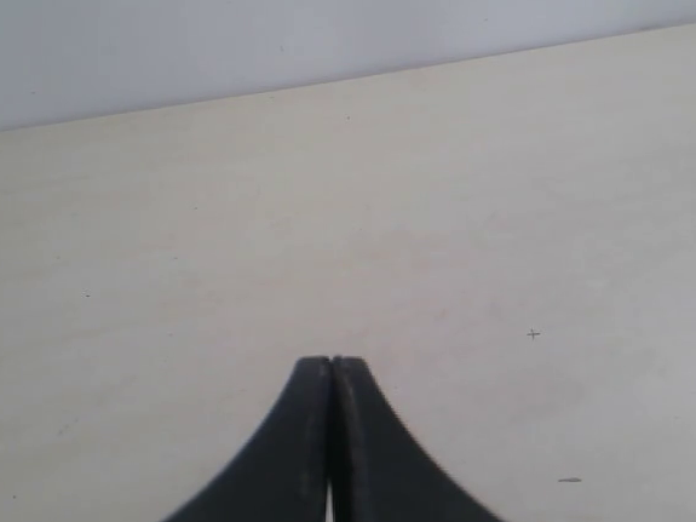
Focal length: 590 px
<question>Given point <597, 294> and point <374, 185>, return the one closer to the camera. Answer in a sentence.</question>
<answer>When point <597, 294> and point <374, 185> are compared by distance to the camera, the closer is point <597, 294>.</answer>
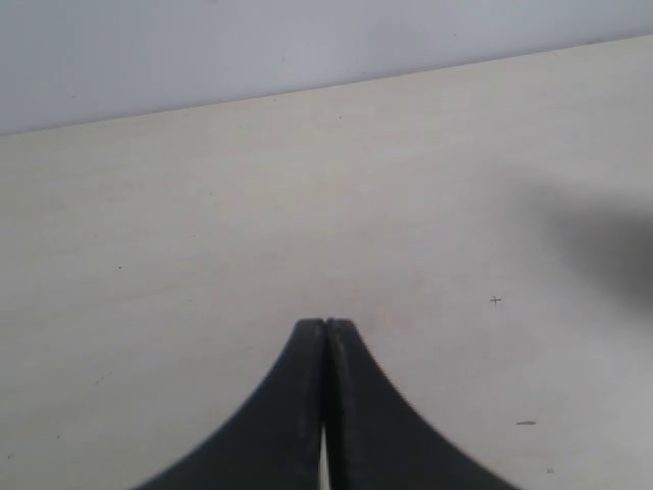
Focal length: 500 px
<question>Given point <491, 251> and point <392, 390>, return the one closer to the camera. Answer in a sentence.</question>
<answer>When point <491, 251> and point <392, 390> are compared by distance to the camera, the closer is point <392, 390>.</answer>
